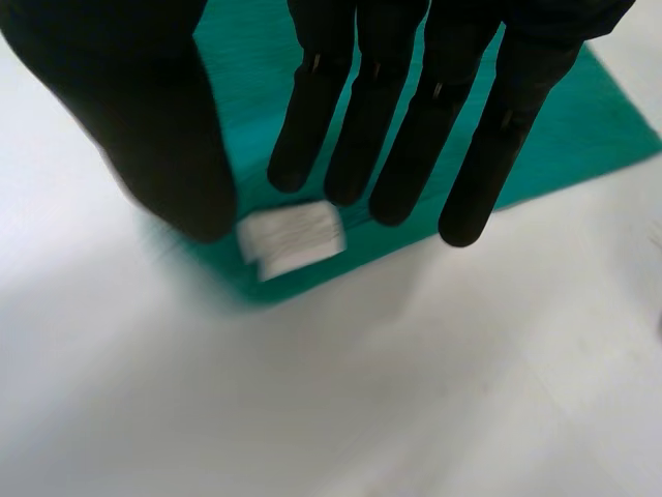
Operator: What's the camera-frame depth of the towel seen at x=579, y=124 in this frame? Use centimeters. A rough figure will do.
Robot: 30 centimeters
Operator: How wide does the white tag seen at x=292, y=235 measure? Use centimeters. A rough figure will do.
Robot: 3 centimeters
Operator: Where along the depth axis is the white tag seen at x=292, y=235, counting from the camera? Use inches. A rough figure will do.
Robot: 7 inches
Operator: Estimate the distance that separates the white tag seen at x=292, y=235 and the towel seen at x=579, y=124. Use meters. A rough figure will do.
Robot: 0.25 meters
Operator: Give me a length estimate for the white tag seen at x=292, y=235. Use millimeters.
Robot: 52 millimeters
